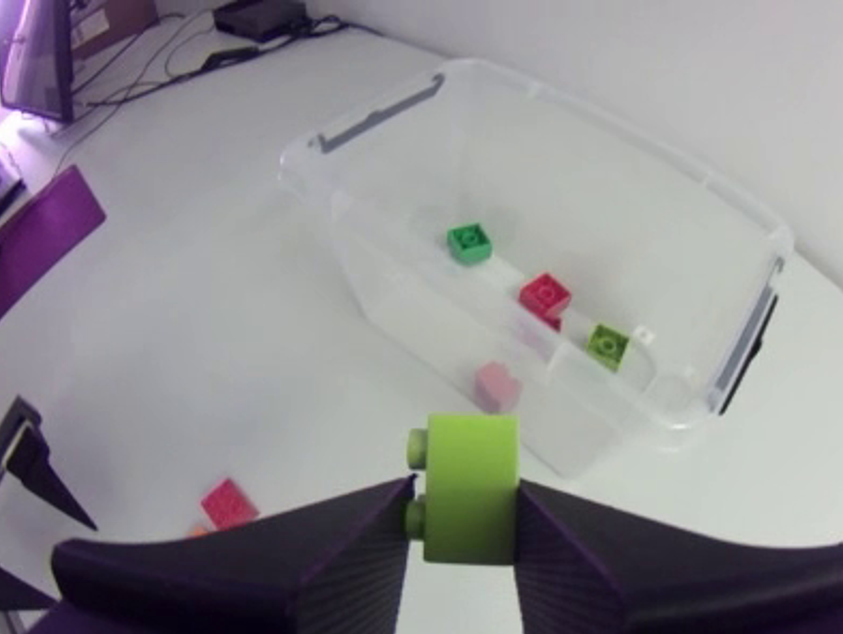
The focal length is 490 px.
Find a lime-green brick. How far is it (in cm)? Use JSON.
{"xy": [467, 489], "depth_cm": 10.0}
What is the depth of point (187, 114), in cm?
61.2
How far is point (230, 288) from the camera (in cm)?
43.2
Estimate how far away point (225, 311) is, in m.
0.418
